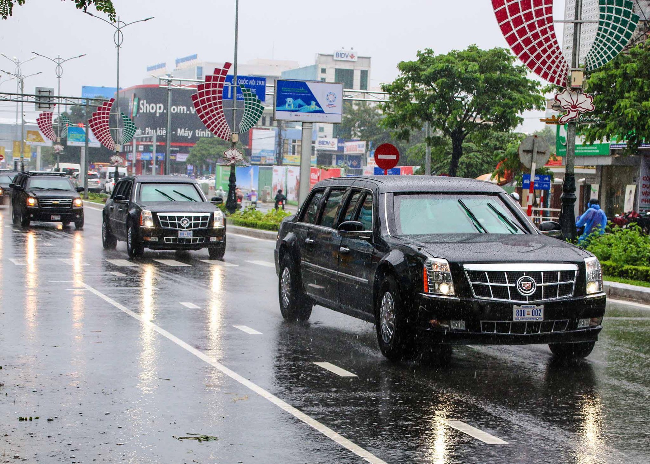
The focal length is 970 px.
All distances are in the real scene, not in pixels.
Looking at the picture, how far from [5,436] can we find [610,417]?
4159 millimetres

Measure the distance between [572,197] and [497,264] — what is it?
10.9 meters

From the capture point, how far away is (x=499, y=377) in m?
8.49

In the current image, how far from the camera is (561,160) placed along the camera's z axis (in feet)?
165

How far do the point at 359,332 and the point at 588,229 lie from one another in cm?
1167

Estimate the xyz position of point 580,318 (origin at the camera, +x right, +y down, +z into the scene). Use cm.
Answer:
(227, 77, 865)

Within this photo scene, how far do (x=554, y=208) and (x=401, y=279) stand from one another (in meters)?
41.9

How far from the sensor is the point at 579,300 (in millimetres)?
8609

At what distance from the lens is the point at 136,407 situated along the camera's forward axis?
6.99 metres

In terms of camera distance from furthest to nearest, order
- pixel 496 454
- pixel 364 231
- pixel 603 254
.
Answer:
1. pixel 603 254
2. pixel 364 231
3. pixel 496 454

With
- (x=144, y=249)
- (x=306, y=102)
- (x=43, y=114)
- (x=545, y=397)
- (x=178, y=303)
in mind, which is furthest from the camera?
(x=43, y=114)

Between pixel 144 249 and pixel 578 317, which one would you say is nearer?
pixel 578 317

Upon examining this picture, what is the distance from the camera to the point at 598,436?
639cm

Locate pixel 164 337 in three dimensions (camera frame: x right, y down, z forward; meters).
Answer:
(-1.69, 1.11, 10.25)

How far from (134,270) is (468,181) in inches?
364

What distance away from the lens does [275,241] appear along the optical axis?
29.7m

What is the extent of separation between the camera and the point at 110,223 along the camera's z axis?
915 inches

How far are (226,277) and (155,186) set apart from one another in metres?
5.25

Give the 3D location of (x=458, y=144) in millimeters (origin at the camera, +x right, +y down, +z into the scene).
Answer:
(5400, -3541, 39500)

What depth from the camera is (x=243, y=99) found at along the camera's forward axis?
4975 centimetres

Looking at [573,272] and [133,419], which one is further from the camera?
[573,272]

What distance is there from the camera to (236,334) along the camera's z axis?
1068cm

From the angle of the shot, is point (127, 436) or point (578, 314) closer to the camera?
point (127, 436)
